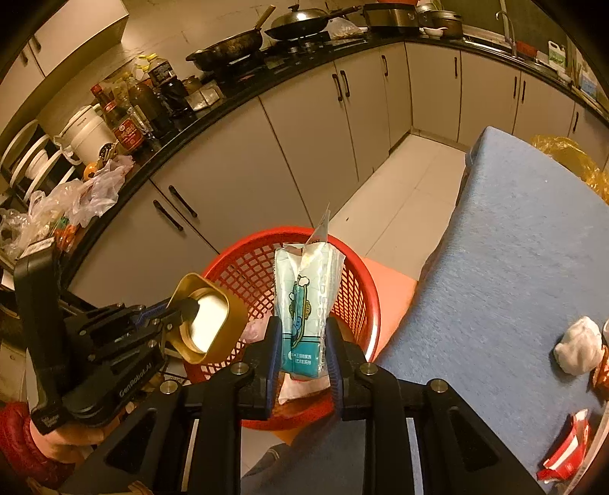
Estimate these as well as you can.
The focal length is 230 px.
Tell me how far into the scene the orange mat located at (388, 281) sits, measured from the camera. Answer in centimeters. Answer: ~36.9 cm
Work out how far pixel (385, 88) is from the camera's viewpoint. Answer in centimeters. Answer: ~93.8 cm
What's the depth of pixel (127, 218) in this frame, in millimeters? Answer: ~472 mm
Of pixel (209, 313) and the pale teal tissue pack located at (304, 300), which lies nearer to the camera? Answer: the pale teal tissue pack located at (304, 300)
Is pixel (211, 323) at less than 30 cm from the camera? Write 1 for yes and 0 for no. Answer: 1
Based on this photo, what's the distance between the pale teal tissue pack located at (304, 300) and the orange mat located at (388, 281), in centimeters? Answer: ~29.2 cm
